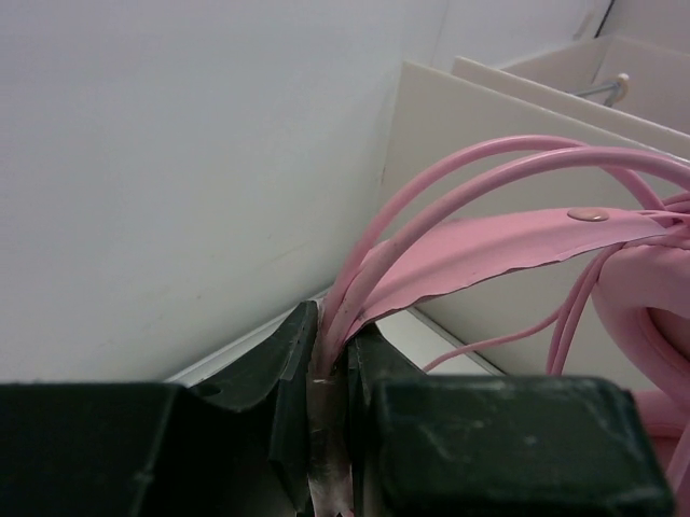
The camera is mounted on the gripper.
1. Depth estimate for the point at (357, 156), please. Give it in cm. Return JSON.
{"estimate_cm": 92.1}
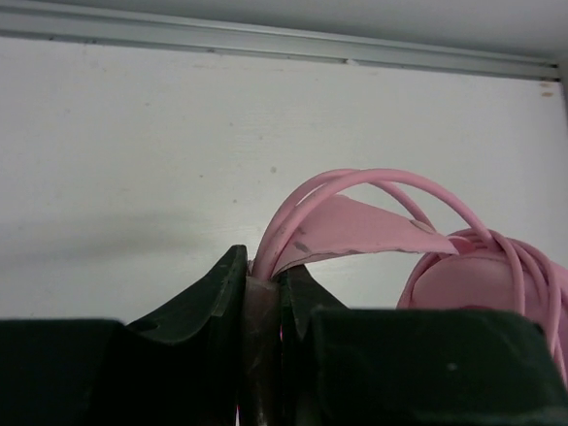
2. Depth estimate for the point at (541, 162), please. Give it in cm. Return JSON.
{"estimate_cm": 71.1}
